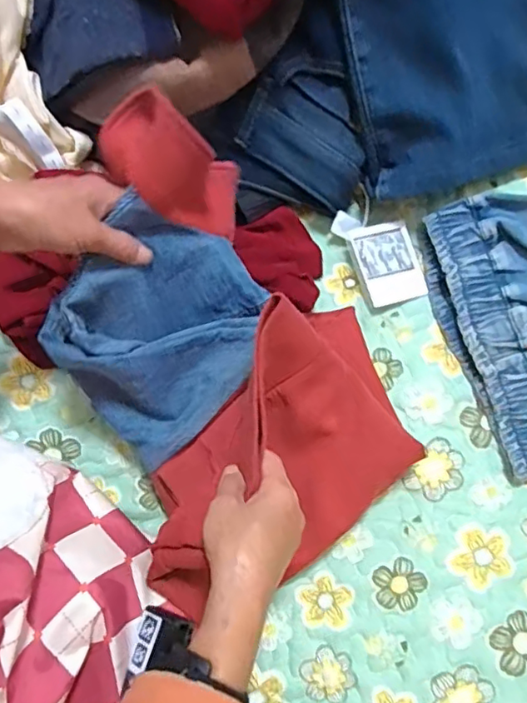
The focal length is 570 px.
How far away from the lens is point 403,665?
18.41 inches

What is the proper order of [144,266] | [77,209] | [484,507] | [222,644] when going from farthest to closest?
[484,507]
[144,266]
[77,209]
[222,644]

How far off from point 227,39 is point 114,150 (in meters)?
0.126

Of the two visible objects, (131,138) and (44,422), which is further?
(44,422)

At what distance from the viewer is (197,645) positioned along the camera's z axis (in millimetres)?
315

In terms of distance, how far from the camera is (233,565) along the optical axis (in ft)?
1.112

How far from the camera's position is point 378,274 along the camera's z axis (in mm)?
558

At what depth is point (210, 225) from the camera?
0.479 m

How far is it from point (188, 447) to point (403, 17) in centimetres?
40.6

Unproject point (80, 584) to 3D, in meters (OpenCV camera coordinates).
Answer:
(-0.130, 0.165, 0.383)

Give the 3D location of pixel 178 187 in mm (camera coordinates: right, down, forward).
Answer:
(-64, -120, 425)

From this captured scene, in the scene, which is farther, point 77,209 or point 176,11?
point 176,11

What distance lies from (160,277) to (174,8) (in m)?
0.206

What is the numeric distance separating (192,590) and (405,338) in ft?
0.994

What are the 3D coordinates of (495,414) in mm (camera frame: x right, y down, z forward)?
(208, 58, 525)

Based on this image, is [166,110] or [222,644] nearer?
[222,644]

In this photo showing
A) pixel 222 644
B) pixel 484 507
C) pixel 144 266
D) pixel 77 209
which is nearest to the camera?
pixel 222 644

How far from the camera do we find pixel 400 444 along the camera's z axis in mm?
480

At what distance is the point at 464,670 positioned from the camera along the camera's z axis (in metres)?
0.472

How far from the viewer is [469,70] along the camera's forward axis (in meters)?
0.534

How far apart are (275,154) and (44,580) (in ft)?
1.357

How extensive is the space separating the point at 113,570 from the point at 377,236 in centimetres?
38.6

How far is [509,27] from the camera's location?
1.787 feet
